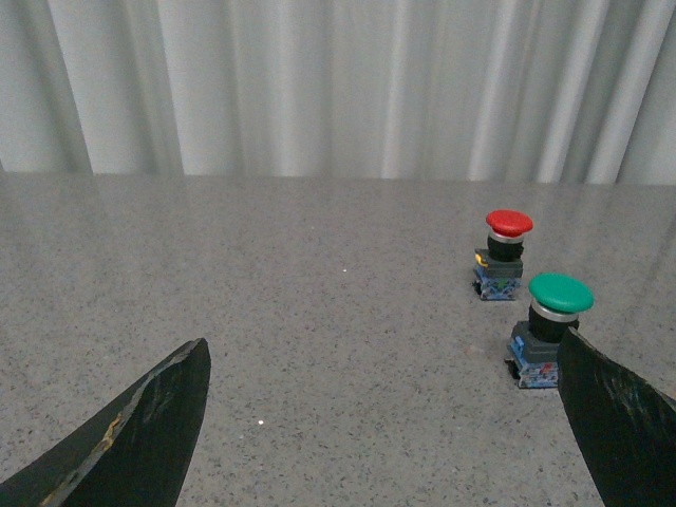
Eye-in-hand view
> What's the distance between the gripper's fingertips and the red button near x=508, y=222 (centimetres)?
28.9 cm
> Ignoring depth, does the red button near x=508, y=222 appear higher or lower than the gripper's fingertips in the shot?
higher
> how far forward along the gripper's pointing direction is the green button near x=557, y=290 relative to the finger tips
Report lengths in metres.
0.140 m
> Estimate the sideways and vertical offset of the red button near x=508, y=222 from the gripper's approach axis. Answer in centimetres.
13.5 cm to the right, 8.0 cm down
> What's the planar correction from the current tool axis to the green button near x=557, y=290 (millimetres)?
129 mm to the right, 79 mm down
